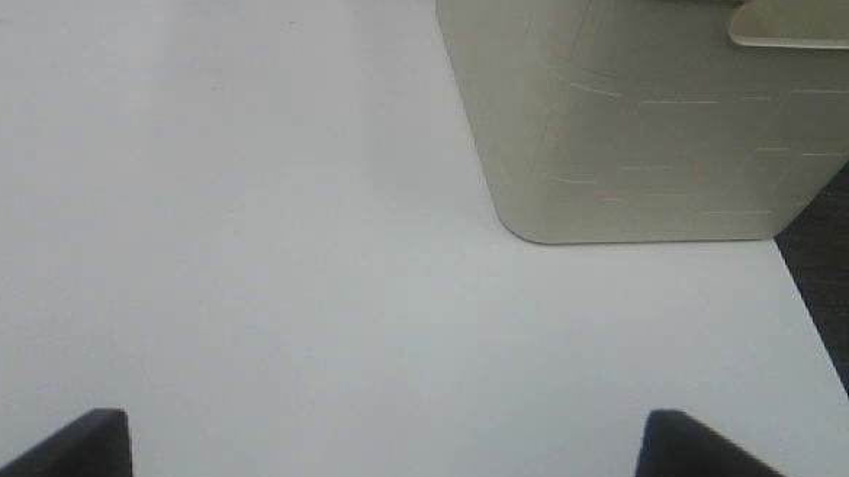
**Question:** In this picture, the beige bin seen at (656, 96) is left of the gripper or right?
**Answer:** right

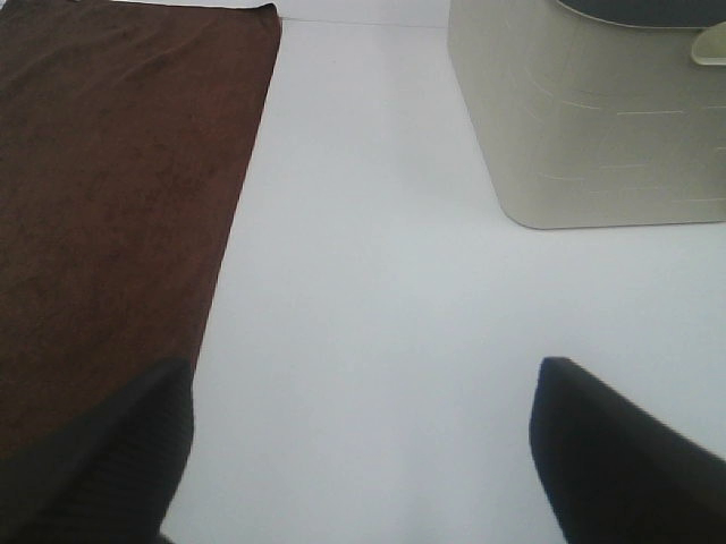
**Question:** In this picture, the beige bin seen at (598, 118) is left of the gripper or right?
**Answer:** right

